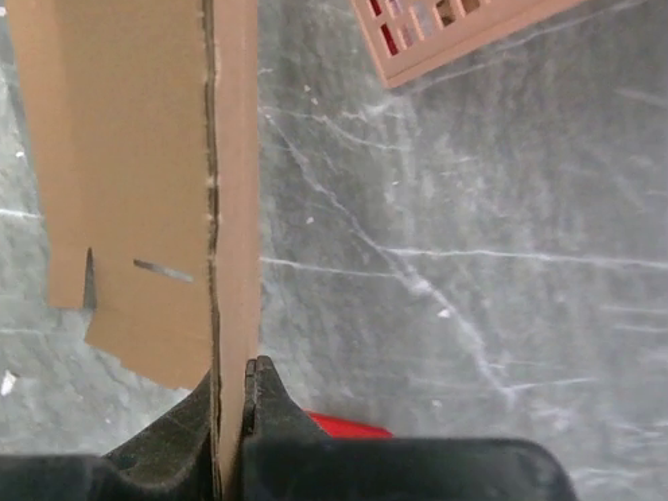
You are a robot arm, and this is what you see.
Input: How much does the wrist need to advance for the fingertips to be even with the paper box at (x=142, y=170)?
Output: 15.3 cm
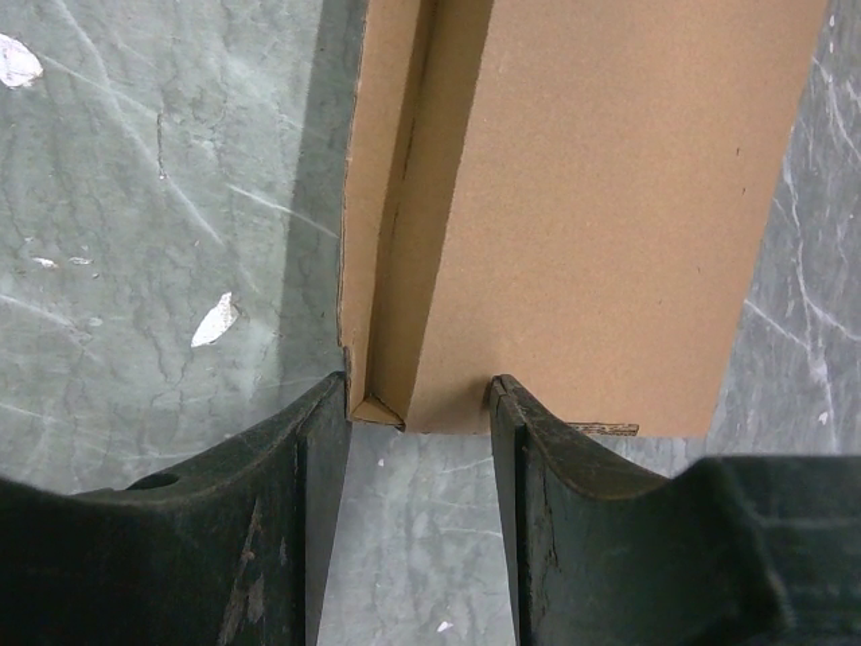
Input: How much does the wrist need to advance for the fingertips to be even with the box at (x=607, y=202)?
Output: 4.3 cm
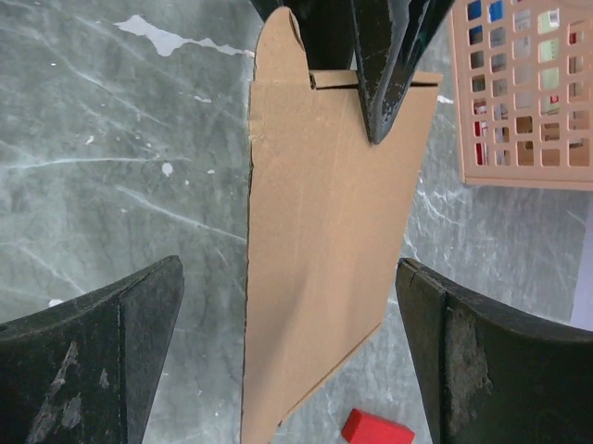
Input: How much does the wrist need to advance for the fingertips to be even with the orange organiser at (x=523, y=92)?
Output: 18.9 cm
